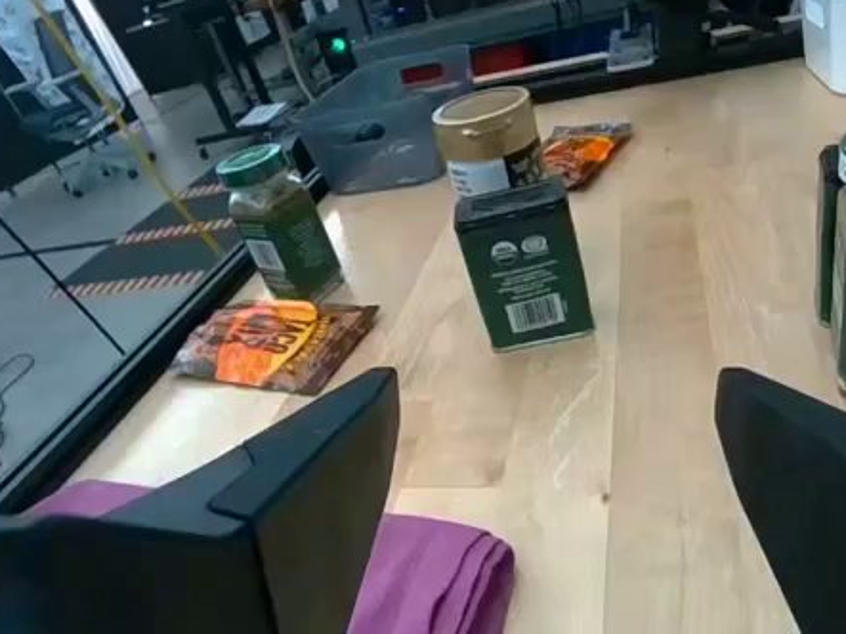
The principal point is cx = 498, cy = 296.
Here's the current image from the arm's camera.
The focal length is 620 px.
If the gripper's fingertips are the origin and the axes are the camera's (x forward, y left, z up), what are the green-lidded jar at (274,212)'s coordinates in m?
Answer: (0.296, 0.157, 0.074)
